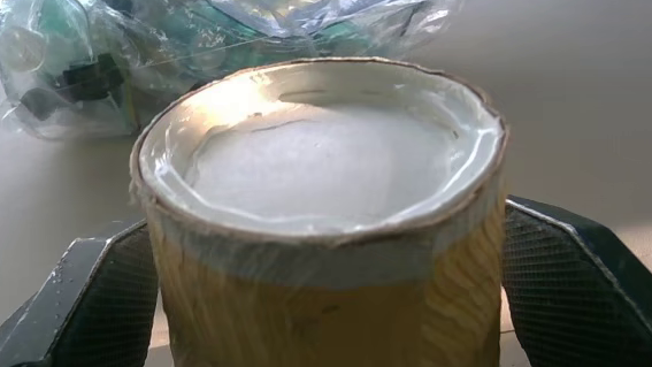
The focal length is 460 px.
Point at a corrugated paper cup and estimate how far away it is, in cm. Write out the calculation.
Pixel: (322, 199)
Endpoints: (156, 264), (500, 264)
Apparent span = 500 - 156 = 344 px
Real span ≈ 5.3 cm
Distance = focal length × real span / apparent span = 460 × 5.3 / 344 = 7.1 cm
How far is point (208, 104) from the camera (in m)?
0.086
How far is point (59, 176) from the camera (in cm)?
26.4
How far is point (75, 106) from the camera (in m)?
0.254
